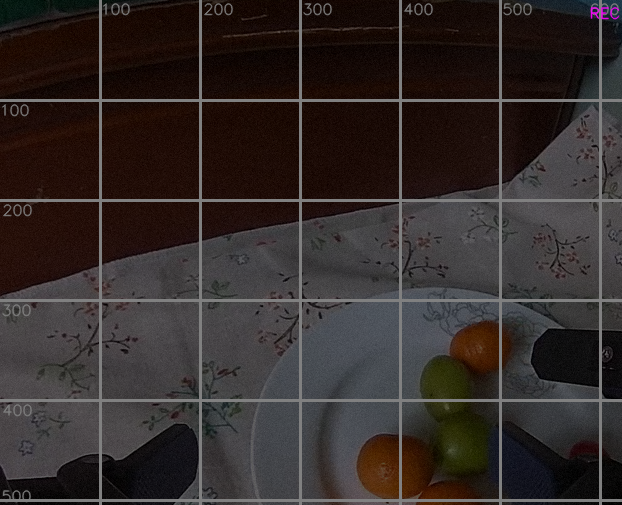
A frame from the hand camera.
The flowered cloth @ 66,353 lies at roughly 267 mm from the camera.
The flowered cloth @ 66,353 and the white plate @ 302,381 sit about 137 mm from each other.
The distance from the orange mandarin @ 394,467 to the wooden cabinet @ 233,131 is 196 mm.
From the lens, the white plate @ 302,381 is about 247 mm away.
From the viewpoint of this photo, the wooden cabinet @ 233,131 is 287 mm away.
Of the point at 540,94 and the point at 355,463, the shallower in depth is the point at 355,463.
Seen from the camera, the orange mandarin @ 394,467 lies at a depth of 192 mm.
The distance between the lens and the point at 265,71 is 269 mm.
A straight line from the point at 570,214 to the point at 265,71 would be 251 mm long.
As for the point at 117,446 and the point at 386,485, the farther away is the point at 117,446.
